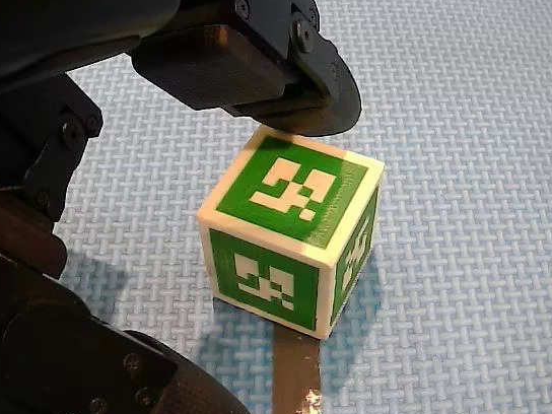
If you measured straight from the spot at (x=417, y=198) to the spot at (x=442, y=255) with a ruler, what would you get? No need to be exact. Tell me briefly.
Straight-line distance, the spot at (x=417, y=198) to the spot at (x=442, y=255): 20mm.
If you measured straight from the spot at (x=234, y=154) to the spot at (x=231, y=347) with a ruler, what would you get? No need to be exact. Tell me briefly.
Straight-line distance, the spot at (x=234, y=154) to the spot at (x=231, y=347): 64mm.
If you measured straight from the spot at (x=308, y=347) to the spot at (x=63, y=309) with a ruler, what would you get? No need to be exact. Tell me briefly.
Straight-line distance, the spot at (x=308, y=347) to the spot at (x=63, y=309): 84mm.
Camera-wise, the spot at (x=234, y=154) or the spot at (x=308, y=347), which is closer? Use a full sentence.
Of the spot at (x=234, y=154) and the spot at (x=308, y=347), the one in front from the camera's view is the spot at (x=308, y=347).
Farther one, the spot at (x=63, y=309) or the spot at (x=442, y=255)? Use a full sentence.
As for the spot at (x=63, y=309) and the spot at (x=442, y=255), the farther away is the spot at (x=442, y=255).
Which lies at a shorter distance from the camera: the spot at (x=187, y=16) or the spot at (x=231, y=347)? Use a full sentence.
The nearer to the camera, of the spot at (x=187, y=16) and the spot at (x=231, y=347), is the spot at (x=187, y=16).
